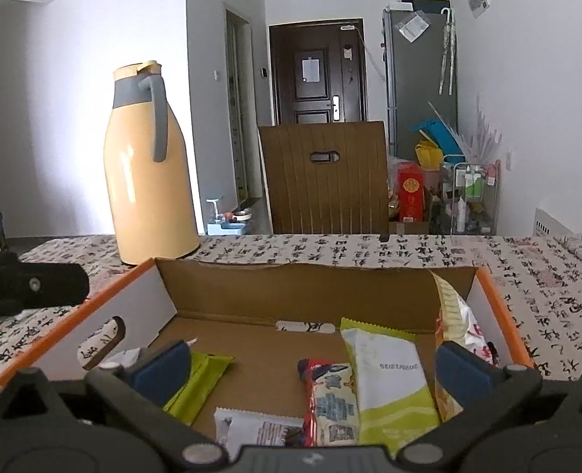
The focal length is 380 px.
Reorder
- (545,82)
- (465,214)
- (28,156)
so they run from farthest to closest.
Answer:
(28,156)
(465,214)
(545,82)

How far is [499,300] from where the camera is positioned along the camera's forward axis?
0.790 ft

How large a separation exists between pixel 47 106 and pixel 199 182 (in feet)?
5.87

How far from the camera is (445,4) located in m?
2.43

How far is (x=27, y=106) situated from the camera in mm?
2880

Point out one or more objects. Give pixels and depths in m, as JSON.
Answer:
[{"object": "open cardboard box", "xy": [309, 288], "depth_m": 0.345}, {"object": "pale green bar packet", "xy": [386, 385], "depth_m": 0.193}, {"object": "red-edged packet", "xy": [331, 400], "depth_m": 0.217}, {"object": "orange bag", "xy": [457, 325], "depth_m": 0.216}]

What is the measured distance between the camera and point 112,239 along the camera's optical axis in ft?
2.31

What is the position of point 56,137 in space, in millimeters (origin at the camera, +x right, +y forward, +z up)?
(-2189, 2923, 938)

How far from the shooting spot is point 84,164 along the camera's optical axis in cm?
295.2

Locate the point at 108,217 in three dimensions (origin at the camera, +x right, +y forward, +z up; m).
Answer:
(-1.627, 3.075, 0.184)

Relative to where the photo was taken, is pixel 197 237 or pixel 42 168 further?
pixel 42 168

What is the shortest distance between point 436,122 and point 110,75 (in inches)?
100.96

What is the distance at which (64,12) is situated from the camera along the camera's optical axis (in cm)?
250.2

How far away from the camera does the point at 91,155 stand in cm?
291.0

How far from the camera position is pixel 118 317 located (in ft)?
1.03

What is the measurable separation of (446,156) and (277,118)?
2.83 m

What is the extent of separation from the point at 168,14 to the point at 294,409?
296.5 cm

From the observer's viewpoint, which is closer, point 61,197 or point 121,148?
point 121,148
